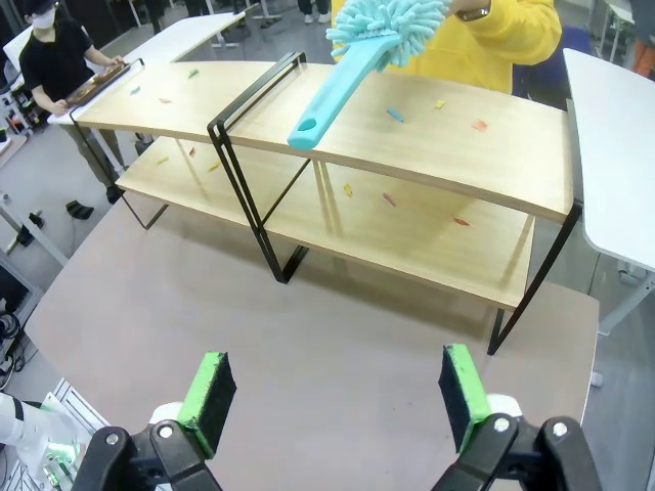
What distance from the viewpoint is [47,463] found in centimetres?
57.0

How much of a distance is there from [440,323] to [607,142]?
30.73 inches

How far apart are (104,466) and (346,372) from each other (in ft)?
1.756

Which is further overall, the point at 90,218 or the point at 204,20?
the point at 90,218

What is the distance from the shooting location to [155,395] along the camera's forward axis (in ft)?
1.940

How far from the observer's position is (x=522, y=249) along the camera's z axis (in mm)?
478

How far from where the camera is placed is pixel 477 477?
0.074 metres

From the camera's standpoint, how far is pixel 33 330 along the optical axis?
2.322 ft

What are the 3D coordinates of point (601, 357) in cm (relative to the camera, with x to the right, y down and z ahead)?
(120.1, 45.4, 125.6)

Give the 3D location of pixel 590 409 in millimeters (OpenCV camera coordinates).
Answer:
(1081, 640, 1145)

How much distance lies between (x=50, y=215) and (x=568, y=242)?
11.246ft

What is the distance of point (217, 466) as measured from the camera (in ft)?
1.668

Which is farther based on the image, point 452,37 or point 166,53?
point 166,53

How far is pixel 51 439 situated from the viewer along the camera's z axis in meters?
0.596

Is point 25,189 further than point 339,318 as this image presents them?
Yes

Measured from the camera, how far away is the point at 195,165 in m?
0.697

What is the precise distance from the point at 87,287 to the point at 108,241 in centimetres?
13.8

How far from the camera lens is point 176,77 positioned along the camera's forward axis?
56.8cm

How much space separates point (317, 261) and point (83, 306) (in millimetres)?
565

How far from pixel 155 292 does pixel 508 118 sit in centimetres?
71.6

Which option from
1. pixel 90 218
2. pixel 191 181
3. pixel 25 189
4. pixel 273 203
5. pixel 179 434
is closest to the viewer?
pixel 179 434

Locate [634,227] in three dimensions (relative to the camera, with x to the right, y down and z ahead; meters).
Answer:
(0.708, -0.061, 0.639)

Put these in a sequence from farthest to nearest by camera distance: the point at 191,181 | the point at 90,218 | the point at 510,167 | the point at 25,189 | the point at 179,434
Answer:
the point at 25,189 → the point at 90,218 → the point at 191,181 → the point at 510,167 → the point at 179,434
